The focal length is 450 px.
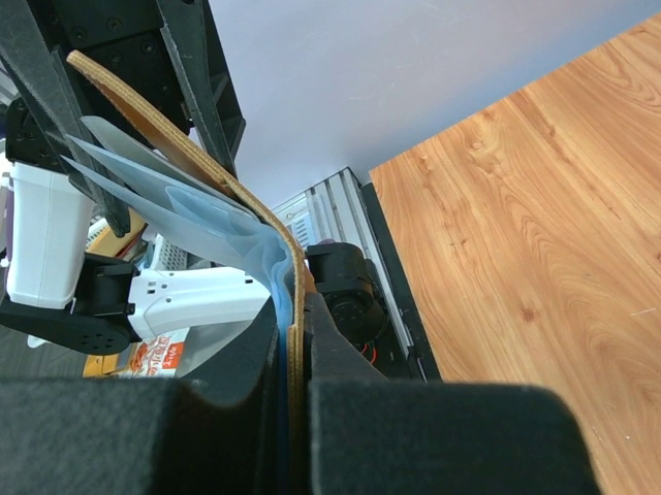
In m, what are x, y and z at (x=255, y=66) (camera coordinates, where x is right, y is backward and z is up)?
(-0.106, -0.620, 0.255)

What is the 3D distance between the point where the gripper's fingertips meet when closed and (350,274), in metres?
0.33

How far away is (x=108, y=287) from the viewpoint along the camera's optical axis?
45.9 centimetres

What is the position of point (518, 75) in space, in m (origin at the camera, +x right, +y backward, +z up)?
(0.295, -0.699, 0.269)

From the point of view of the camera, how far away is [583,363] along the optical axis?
44.5 cm

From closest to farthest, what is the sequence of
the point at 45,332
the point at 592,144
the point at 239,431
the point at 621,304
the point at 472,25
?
the point at 239,431
the point at 45,332
the point at 621,304
the point at 592,144
the point at 472,25

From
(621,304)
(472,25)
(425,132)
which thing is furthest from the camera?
(425,132)

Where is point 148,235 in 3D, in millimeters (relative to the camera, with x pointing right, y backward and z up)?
(-330, -794, 22)

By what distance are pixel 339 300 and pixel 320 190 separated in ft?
1.16

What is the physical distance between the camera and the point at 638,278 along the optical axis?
0.46m

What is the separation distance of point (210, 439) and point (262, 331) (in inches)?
2.37

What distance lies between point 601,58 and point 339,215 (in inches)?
17.28

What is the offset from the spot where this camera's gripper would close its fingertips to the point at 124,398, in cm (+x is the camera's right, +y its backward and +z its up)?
(-0.5, 11.6, 0.7)

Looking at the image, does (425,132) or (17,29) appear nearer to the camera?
(17,29)

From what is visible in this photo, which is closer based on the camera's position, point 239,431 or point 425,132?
point 239,431

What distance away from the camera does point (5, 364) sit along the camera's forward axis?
2665 millimetres

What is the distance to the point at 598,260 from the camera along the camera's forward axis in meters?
0.49

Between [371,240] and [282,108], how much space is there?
24.3 cm

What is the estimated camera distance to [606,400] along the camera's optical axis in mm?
420

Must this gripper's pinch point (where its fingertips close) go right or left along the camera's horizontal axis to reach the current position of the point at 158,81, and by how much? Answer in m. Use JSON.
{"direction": "left", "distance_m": 0.068}

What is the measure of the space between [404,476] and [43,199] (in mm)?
368

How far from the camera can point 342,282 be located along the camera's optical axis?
1.540 ft

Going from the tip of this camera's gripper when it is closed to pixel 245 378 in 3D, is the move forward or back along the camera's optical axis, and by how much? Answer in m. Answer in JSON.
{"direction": "back", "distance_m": 0.072}

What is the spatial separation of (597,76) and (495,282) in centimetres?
33.9

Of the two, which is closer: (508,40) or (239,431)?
(239,431)

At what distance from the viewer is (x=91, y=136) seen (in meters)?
0.15

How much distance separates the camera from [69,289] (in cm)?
40.2
